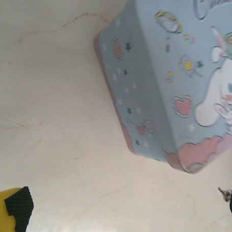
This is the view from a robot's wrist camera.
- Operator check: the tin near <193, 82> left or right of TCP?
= right
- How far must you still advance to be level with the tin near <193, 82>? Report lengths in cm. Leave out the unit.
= 7.1
